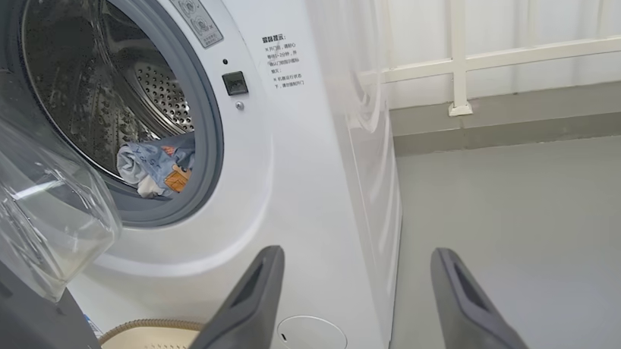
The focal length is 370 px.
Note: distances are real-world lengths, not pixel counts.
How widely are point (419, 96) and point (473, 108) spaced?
0.578ft

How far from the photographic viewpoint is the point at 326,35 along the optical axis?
353mm

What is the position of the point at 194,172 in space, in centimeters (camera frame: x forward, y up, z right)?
(45.0, 0.1, -13.5)

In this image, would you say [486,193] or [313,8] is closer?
[313,8]

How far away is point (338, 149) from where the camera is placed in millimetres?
372

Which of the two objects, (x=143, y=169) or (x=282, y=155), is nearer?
(x=282, y=155)

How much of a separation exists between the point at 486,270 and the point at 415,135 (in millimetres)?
523

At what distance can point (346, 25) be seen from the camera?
41.7 cm

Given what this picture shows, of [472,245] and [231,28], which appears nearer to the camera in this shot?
[231,28]

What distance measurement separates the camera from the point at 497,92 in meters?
1.196

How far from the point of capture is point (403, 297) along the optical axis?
65.1 cm

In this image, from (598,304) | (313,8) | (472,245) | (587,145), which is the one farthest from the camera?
(587,145)

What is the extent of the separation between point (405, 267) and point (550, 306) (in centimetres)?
26.1

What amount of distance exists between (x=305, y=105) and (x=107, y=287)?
1.464 ft

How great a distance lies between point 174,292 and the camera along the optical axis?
545 millimetres

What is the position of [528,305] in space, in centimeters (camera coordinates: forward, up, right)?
(56.4, -21.7, 36.0)

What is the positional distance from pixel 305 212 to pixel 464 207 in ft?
1.855

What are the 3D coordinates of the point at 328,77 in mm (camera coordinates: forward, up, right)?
(357, 92, 18)

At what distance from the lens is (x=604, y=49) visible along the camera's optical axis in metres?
0.980

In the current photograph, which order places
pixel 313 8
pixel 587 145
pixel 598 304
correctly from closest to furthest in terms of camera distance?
pixel 313 8 < pixel 598 304 < pixel 587 145

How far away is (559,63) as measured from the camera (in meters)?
1.107

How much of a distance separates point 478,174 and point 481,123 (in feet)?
0.612

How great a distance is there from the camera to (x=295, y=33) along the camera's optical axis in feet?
1.075
